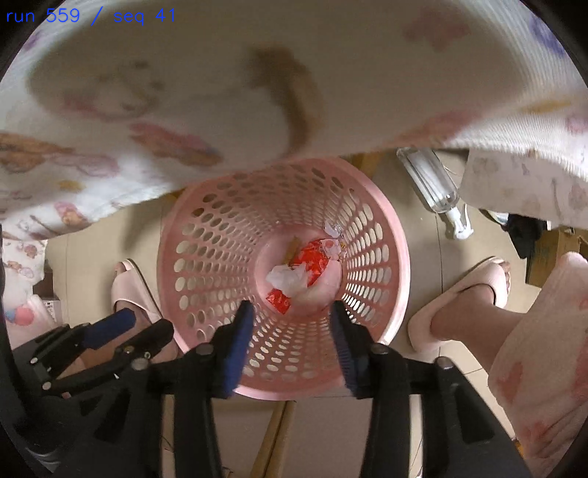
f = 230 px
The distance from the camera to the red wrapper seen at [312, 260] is 37 cm.
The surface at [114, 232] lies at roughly 48 cm from the camera.
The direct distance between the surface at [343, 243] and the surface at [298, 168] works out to 15 cm.
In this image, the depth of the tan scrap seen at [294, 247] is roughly 39 cm.
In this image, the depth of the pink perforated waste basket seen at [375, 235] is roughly 21 cm.
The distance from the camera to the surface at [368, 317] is 21 cm.
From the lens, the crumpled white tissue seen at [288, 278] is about 38 cm away.
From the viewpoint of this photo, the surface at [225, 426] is 39 cm away.
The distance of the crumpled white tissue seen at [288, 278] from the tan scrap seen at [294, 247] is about 5 cm.
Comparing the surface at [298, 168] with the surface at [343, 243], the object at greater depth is the surface at [343, 243].
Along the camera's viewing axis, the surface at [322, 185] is 24 cm out.
